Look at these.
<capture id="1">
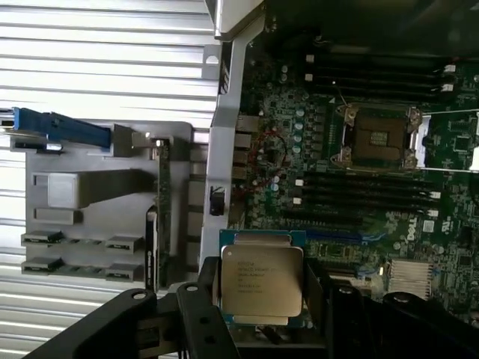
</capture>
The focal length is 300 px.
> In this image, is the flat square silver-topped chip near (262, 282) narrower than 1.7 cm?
No
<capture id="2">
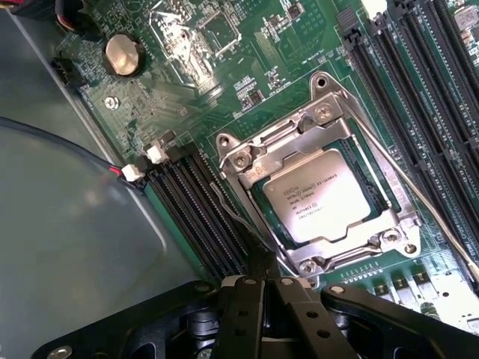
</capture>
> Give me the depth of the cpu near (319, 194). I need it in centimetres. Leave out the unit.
14.7
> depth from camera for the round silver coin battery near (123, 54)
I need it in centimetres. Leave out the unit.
15.4
